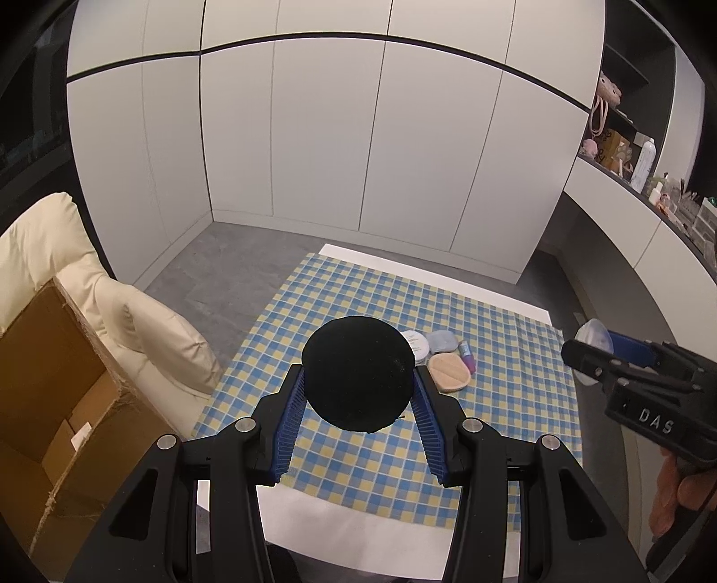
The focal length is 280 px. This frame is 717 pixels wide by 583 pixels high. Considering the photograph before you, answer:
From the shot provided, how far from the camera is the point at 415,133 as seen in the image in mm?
958

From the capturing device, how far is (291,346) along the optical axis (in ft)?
1.326

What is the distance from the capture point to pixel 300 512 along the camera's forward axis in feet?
0.792

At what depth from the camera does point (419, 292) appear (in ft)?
1.709

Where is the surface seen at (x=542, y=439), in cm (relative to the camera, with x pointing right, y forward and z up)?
(5.5, 6.1, -4.1)

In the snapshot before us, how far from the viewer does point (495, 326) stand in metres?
0.481

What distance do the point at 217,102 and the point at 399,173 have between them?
972mm

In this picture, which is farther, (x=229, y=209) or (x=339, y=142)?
(x=229, y=209)

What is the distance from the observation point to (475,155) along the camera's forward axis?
0.956m

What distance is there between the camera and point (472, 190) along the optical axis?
3.516 feet

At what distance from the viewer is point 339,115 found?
3.136 feet

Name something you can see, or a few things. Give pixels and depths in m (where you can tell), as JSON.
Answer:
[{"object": "small purple tube", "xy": [467, 358], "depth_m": 0.401}, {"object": "open cardboard box", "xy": [49, 404]}, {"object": "checked cloth", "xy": [516, 404], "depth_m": 0.365}, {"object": "beige puff", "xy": [449, 373], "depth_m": 0.376}, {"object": "cream armchair", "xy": [148, 332], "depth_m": 0.322}]

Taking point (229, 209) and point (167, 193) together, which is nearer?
point (167, 193)

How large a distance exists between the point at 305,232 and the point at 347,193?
0.325 meters

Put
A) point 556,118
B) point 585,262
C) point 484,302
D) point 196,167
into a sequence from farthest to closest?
1. point 585,262
2. point 196,167
3. point 556,118
4. point 484,302

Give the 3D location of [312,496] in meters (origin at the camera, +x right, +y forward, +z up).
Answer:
(-0.051, 0.258, -0.222)

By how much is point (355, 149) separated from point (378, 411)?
3.883ft

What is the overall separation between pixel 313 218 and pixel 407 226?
0.475 meters
